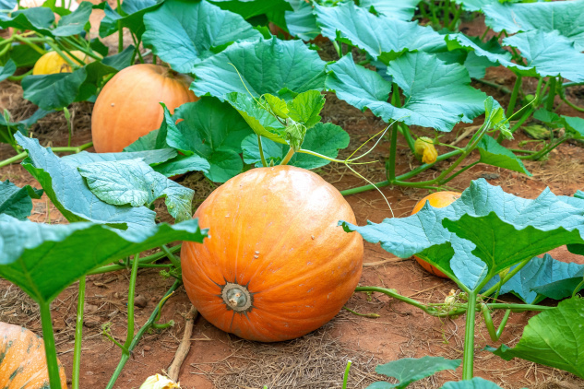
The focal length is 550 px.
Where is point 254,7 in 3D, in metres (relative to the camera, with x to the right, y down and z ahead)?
(-0.20, -1.01, 2.98)

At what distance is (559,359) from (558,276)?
55 cm

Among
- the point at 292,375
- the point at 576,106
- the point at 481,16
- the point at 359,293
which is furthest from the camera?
the point at 481,16

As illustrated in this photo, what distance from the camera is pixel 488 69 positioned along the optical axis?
12.3 feet

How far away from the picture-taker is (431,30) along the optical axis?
2655 mm

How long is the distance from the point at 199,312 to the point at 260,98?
0.80 meters

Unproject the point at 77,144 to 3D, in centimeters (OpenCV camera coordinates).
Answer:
(-124, -29, 321)

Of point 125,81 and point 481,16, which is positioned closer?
point 125,81

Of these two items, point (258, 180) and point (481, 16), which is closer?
point (258, 180)

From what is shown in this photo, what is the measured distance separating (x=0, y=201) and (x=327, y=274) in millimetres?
1021

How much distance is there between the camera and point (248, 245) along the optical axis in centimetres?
172

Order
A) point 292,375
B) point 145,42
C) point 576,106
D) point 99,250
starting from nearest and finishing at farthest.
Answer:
point 99,250
point 292,375
point 145,42
point 576,106

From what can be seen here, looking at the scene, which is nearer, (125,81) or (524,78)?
(125,81)

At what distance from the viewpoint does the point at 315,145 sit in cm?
218

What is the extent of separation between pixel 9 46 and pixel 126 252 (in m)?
3.10

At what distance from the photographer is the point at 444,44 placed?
256 centimetres

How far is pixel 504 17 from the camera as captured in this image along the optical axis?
2857 millimetres

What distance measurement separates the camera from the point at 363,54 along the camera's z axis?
3516 millimetres

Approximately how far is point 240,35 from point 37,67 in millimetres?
1673

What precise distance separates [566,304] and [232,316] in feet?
3.26

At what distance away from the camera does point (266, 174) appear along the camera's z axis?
188 cm

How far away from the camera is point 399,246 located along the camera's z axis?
1.42 metres

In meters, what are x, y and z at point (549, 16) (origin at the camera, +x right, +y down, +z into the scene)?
(1.35, -0.93, 2.87)
